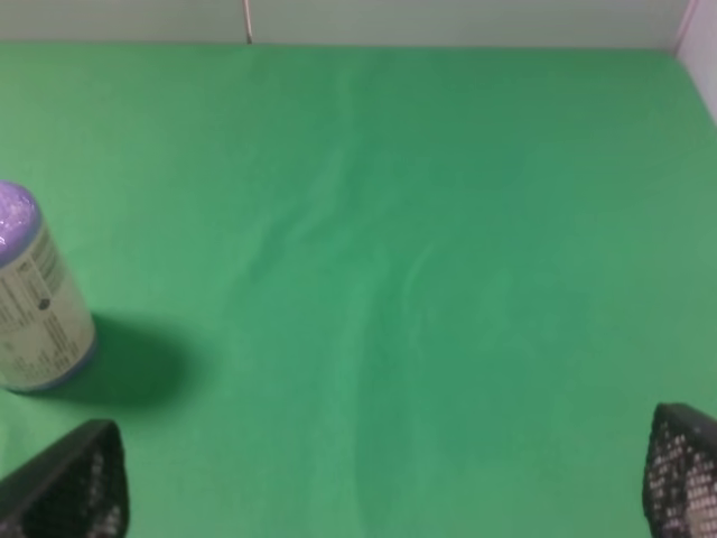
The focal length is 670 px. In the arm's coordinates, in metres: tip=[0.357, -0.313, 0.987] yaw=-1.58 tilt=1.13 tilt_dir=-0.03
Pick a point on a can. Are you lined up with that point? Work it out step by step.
Can: at (48, 336)
Spot straight below the gripper: below the image
Error right in the image ≈ -0.161 m
Error up in the image ≈ 0.165 m
Image right, in the arm's axes = (cos(yaw), sin(yaw)) = (cos(-1.58), sin(-1.58)) = (-0.009, -1.000)
Image up, in the arm's axes = (-sin(yaw), cos(yaw)) = (1.000, -0.009)
Move = error right × image right + error up × image up = -0.161 × (-0.009, -1.000) + 0.165 × (1.000, -0.009) = (0.166, 0.160) m
New position = tip + move = (0.357, -0.313) + (0.166, 0.160) = (0.523, -0.153) m
Length of the move = √(0.166² + 0.160²) = 0.231 m
Lined up (within 0.02 m)? 0.231 ≥ 0.02, so no
